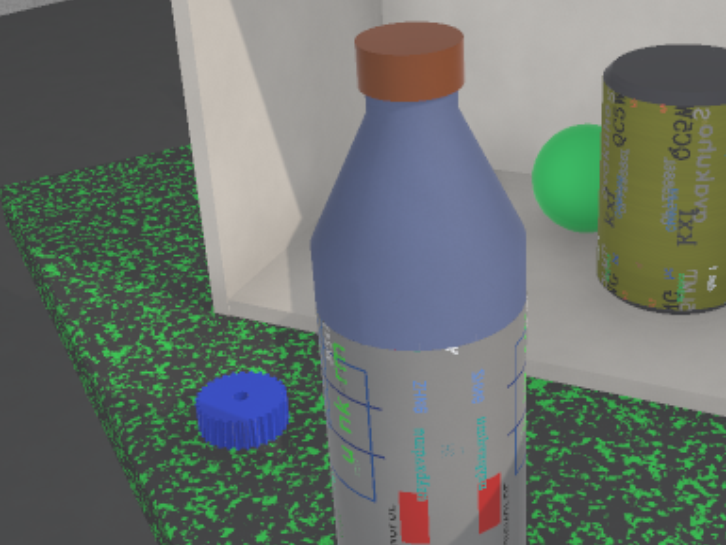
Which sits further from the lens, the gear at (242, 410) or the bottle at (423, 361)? the gear
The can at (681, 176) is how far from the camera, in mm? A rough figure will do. about 520 mm
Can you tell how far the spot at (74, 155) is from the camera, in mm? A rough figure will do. about 2507 mm
